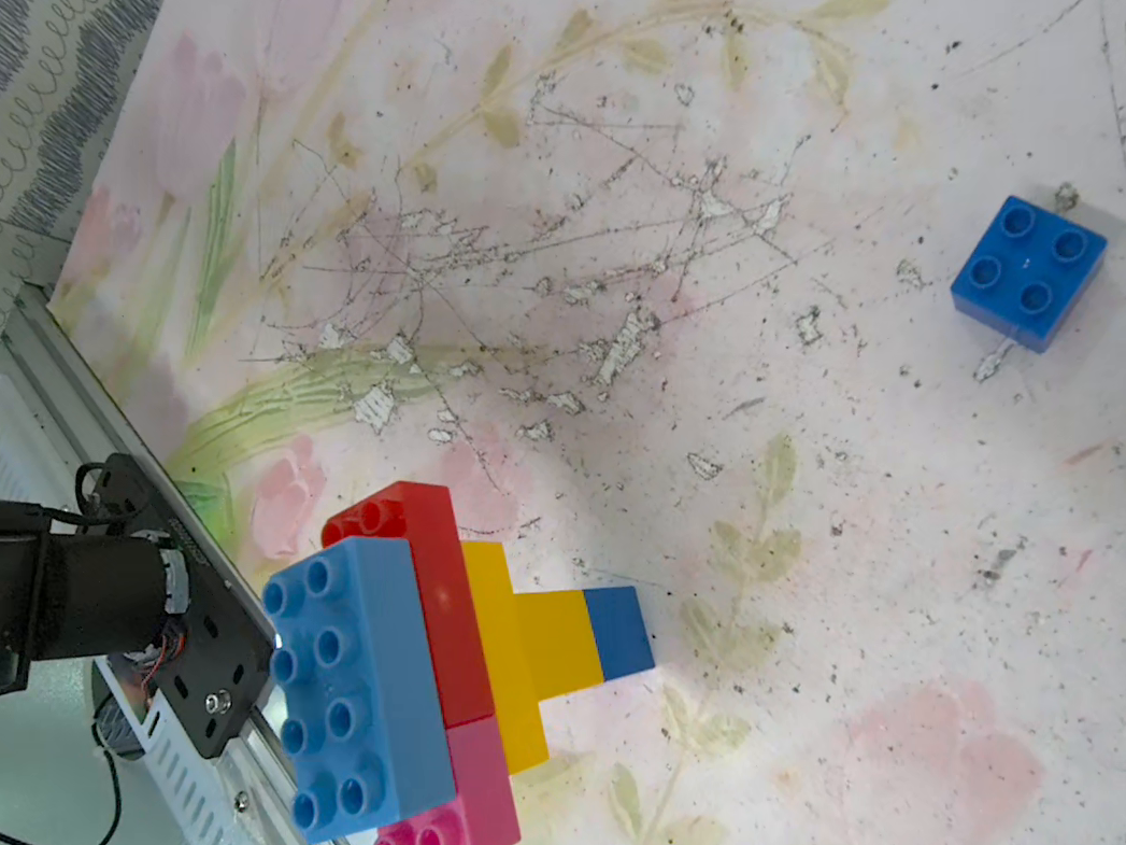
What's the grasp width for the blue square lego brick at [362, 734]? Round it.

Measured across, the blue square lego brick at [362, 734] comes to 4 centimetres.

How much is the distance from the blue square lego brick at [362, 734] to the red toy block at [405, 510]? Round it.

Measured in 3D, the distance from the blue square lego brick at [362, 734] to the red toy block at [405, 510] is 6 centimetres.

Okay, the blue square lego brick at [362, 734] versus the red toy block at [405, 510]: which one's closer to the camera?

Depth-wise, of the blue square lego brick at [362, 734] and the red toy block at [405, 510], the nearer is the blue square lego brick.

